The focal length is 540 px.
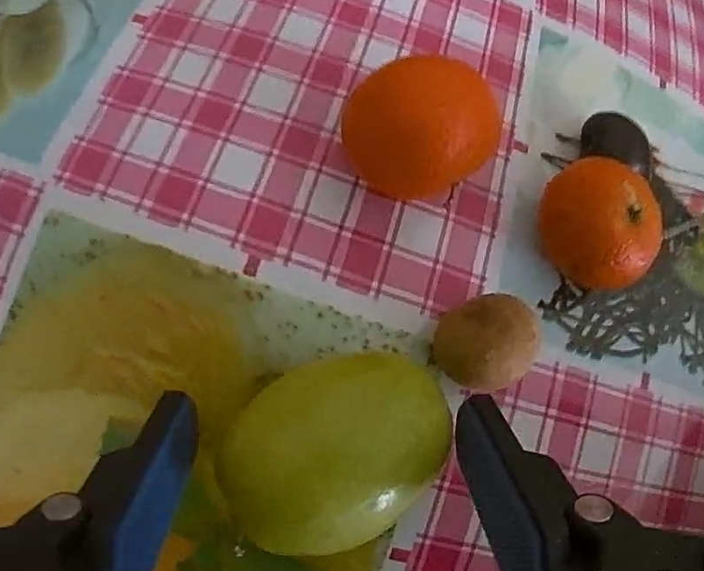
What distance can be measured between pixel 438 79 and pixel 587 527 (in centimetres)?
9.9

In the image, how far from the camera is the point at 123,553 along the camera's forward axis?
7.0 centimetres

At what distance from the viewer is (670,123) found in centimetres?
17.8

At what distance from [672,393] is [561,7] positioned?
14.8 centimetres

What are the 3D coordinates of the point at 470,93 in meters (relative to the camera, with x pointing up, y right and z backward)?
(0.045, 0.029, -0.120)

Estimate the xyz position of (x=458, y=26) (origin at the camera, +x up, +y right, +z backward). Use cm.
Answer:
(8.9, 3.8, -16.8)

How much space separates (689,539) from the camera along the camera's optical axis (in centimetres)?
6.9

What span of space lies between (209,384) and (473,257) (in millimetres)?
79

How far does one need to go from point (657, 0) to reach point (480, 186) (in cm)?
15.0

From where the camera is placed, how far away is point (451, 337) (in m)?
0.127

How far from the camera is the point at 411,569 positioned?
0.412ft

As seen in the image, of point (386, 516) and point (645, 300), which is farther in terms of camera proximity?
point (645, 300)

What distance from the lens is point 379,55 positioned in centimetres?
15.9

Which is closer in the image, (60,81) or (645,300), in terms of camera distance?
(60,81)

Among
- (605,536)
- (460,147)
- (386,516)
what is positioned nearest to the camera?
(605,536)

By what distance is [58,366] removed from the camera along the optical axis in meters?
0.121

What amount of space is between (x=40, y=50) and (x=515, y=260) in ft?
0.529

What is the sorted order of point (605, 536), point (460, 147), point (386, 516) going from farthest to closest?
point (460, 147)
point (386, 516)
point (605, 536)

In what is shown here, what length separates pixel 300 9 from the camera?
0.158 metres

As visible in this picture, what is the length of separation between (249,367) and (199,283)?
2.5cm

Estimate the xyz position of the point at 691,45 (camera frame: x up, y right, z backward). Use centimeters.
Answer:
(10.7, 15.7, -19.2)

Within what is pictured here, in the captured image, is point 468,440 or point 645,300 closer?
point 468,440

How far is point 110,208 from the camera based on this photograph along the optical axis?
132 millimetres
